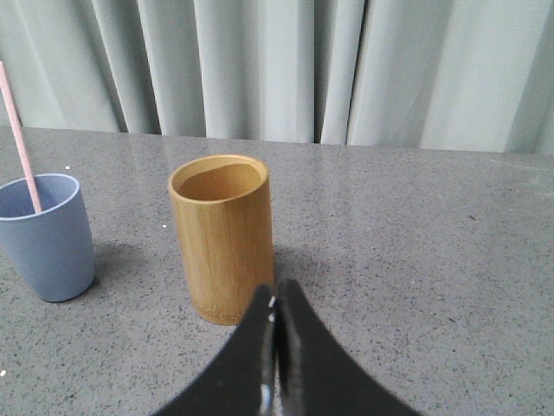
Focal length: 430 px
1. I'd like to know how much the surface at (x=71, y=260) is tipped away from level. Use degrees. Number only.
82
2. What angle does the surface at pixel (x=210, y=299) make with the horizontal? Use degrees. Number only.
87
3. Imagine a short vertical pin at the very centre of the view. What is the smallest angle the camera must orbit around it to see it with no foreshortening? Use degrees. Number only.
32
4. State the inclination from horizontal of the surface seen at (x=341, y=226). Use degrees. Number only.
0
